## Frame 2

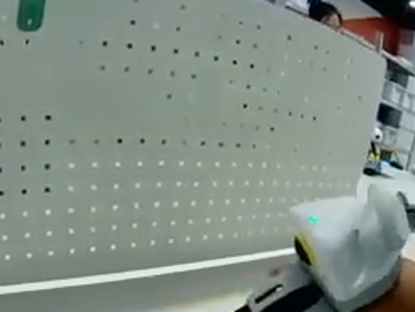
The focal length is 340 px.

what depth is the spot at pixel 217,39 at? 0.38 metres
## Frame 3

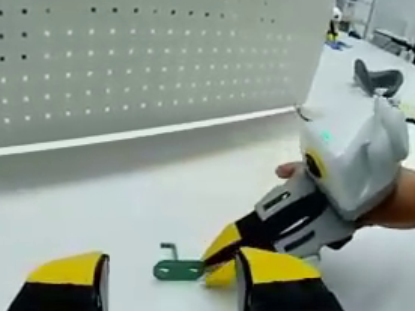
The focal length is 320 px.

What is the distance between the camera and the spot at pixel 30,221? 0.28 metres
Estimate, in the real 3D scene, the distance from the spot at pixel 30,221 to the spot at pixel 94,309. 0.25 metres
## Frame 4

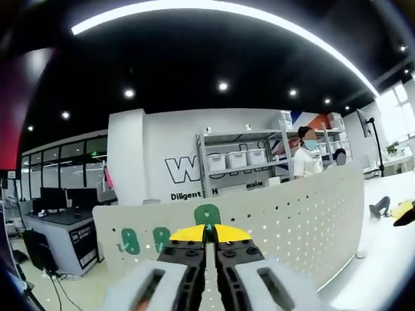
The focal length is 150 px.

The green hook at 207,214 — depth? 0.14 metres
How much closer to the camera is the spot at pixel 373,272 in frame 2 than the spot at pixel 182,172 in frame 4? 2.39 metres
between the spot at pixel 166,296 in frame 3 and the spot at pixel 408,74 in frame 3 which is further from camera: the spot at pixel 408,74 in frame 3
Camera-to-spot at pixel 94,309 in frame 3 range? 0.07 metres
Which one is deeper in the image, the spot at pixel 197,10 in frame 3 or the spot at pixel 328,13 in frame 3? the spot at pixel 328,13 in frame 3
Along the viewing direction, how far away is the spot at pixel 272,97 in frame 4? 3.12 metres
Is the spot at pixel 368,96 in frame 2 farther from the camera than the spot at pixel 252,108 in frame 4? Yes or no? no
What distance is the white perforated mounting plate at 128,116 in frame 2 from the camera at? 0.36 metres
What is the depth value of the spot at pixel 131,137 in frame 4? 2.30 metres
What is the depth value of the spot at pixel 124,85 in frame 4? 2.23 metres
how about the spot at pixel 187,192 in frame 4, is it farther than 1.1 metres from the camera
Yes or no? yes
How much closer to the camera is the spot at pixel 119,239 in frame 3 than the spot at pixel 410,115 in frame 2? 3.90 metres
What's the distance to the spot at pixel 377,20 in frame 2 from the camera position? 4.06 metres
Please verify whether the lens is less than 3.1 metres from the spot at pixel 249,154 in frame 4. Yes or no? yes
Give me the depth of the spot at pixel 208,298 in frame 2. 0.39 metres
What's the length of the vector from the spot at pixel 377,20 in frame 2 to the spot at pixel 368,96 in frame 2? 4.47 metres
